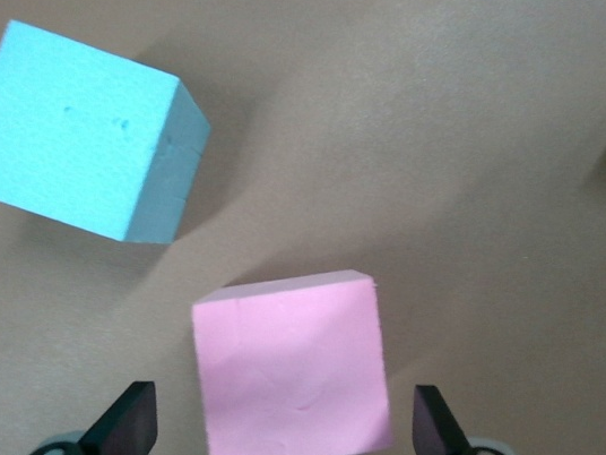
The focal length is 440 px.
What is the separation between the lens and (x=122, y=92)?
0.150 meters

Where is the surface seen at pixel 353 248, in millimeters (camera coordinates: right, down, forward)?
(24, 10, 212)

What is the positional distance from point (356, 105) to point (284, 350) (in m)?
0.126

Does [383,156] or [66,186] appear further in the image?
[383,156]

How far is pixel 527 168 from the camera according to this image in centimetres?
21.6

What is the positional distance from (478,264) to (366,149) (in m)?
0.079

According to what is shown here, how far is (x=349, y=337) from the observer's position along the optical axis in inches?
5.87

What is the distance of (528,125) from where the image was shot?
21.8cm

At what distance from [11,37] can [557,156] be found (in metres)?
0.237

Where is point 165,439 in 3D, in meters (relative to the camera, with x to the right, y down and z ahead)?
(-0.065, 0.100, 0.203)

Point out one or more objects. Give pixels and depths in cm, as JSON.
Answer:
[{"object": "pink block", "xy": [291, 371], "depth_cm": 14.8}]

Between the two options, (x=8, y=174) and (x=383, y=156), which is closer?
(x=8, y=174)

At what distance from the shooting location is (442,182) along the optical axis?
0.215 m

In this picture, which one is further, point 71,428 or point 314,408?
point 71,428

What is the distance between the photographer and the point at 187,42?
0.215m

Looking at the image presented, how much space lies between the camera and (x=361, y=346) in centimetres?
14.9

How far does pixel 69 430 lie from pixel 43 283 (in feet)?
0.229

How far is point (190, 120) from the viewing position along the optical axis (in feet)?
0.582
